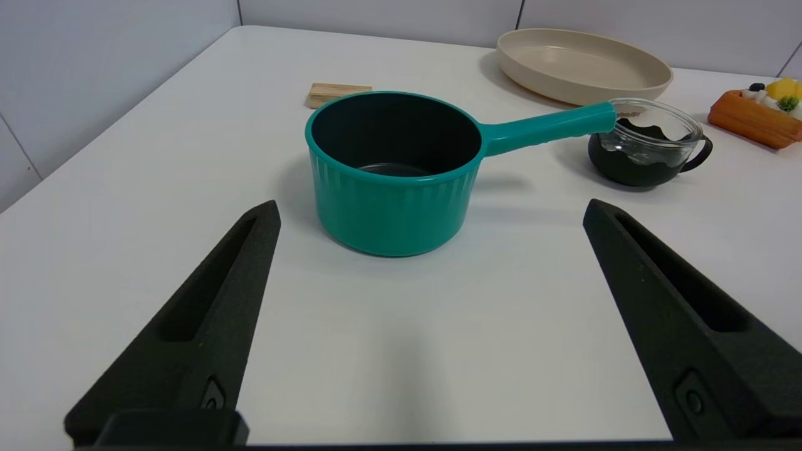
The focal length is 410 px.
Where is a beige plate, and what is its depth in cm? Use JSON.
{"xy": [580, 67], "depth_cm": 54.9}
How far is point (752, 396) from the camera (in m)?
0.062
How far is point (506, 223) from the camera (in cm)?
28.8
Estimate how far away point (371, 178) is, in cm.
21.4
